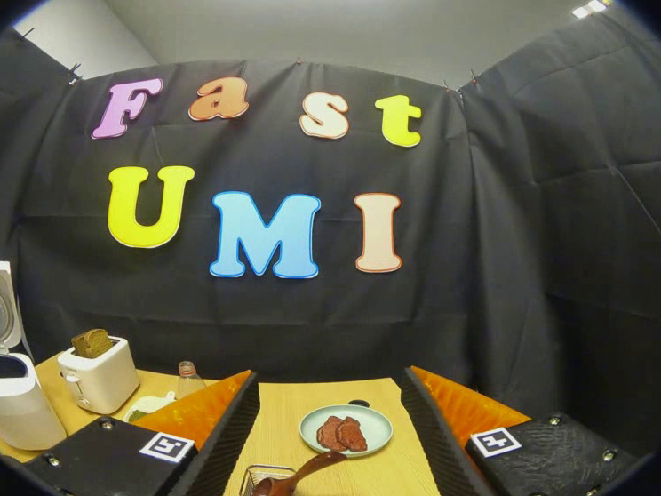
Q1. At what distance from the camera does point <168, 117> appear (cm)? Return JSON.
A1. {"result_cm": 83.5}

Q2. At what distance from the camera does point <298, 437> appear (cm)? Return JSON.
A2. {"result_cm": 47.1}

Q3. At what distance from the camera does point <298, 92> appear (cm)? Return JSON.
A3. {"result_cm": 96.0}

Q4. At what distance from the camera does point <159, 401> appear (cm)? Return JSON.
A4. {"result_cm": 52.4}

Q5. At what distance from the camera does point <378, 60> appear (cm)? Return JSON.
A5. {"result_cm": 148.3}

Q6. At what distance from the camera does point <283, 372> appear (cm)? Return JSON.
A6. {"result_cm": 85.3}

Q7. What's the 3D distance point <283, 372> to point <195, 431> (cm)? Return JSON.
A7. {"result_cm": 87.6}

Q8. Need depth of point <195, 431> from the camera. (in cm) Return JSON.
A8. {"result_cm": 7.4}

